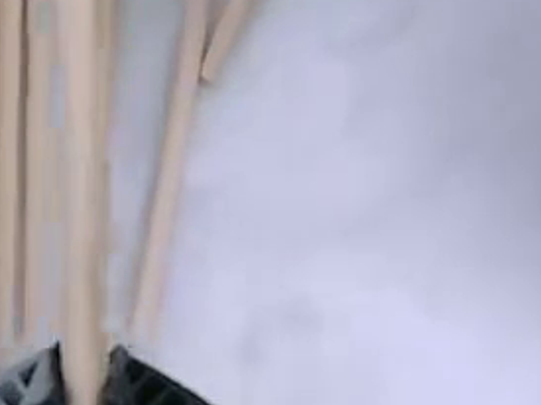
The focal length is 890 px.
From point (213, 213), how far is point (331, 87), in centimetres? Just the number. -> 4.0
distance from camera to point (14, 260), in centimetres? Just the number. -> 21.4
Taking depth into account, what's the distance between point (14, 260) and point (189, 32), in centimetres? Just the number. -> 7.0
